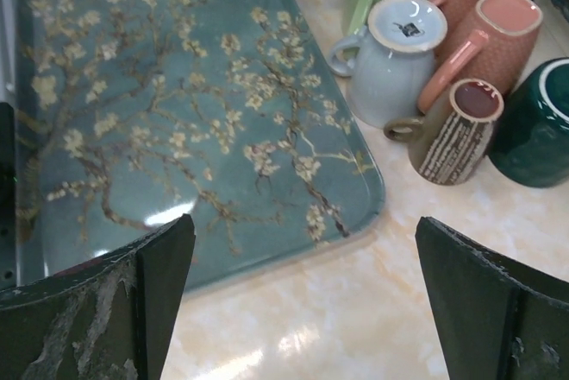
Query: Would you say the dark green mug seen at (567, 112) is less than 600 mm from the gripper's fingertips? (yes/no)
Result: Yes.
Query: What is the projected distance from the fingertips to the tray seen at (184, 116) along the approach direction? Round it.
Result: Roughly 20 cm ahead of the tips.
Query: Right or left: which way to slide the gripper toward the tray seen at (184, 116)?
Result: Left!
